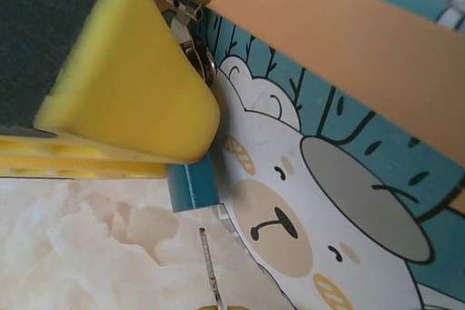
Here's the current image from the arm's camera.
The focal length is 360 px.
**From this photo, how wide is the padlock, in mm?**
13

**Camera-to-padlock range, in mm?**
91

